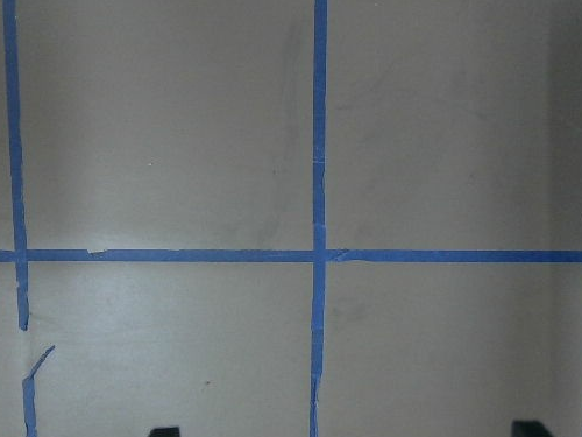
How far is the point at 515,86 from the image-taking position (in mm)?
438

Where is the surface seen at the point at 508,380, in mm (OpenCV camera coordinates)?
(188, 140, 460)

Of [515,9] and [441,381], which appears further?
[441,381]

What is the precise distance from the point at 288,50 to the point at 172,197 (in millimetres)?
150

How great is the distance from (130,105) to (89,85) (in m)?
0.036

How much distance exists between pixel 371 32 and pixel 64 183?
27.6 centimetres

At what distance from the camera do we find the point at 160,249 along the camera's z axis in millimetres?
452

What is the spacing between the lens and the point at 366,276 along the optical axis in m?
0.453

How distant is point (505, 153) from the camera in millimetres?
443

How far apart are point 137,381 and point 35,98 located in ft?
0.813

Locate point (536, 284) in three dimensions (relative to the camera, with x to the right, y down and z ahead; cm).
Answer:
(20.7, 5.6, 45.2)

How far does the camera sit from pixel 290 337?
18.04 inches

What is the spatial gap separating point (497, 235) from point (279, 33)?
0.797 feet

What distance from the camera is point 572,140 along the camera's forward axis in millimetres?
441

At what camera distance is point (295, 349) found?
45.9 cm

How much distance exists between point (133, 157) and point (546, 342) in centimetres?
38.1

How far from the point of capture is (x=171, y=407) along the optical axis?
0.465m

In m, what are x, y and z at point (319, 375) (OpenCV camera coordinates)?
(0.025, 0.135, 0.461)

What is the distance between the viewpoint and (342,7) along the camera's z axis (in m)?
0.433
